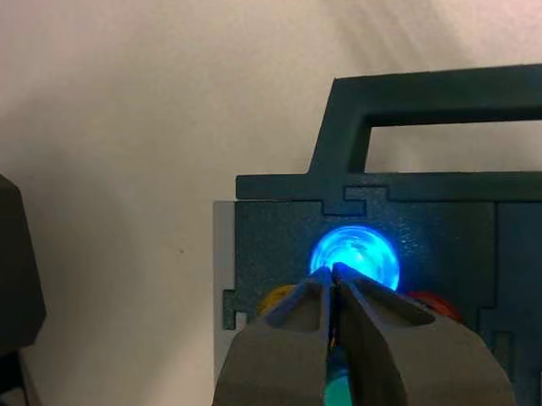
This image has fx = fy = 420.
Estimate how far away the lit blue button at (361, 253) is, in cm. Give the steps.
Real span ≈ 3.1 cm
Opposite edges: (316, 245), (399, 261)
Apparent span = √((399 - 316)² + (261 - 245)²) = 85 px
Depth = focal length · real span / apparent span = 420 · 3.1 / 85 = 15.3 cm
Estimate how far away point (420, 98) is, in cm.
15.1
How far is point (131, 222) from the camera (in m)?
0.289
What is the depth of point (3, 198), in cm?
20.5
